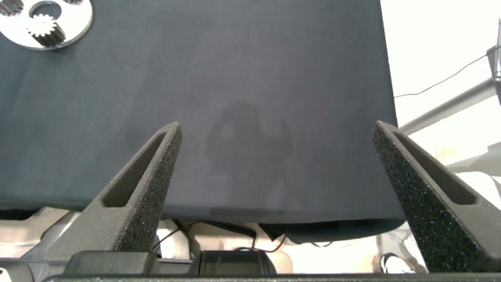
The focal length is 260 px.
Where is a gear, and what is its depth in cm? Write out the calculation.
Pixel: (45, 31)
Edge pixels: (36, 40), (56, 21)
Span in pixels = √((56 - 36)² + (40 - 21)²) = 28 px
True span ≈ 4.1 cm
Depth = focal length · true span / span in pixels = 260 · 4.1 / 28 = 38.1 cm
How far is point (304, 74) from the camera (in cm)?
43.9
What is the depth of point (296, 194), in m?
0.379
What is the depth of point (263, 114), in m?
0.410
